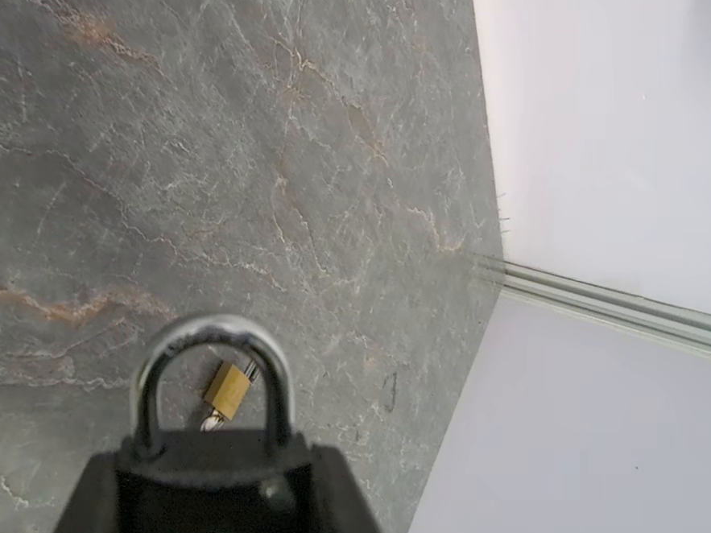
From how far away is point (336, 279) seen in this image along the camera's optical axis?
1.400 ft

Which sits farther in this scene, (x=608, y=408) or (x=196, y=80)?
(x=608, y=408)

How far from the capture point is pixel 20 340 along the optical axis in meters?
0.20

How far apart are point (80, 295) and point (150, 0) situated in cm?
12.5

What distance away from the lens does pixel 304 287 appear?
38.7 centimetres

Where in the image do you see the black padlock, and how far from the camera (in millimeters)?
(212,530), 84 millimeters

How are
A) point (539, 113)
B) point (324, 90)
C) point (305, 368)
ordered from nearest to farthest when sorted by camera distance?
point (324, 90)
point (305, 368)
point (539, 113)

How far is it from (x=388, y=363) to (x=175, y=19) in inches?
15.51

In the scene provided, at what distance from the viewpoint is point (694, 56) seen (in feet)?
1.86

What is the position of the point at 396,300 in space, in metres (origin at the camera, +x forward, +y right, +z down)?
(0.540, 0.032, 0.027)

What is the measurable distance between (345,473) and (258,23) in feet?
0.80

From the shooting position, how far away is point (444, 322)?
0.68 meters

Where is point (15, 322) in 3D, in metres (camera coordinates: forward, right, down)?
(0.194, -0.133, 0.023)

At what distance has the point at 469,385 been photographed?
0.85 m

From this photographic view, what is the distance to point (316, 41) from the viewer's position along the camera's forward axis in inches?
12.93

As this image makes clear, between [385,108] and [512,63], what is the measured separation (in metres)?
0.26

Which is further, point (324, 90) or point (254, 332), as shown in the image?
point (324, 90)

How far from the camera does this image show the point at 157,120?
0.762 ft
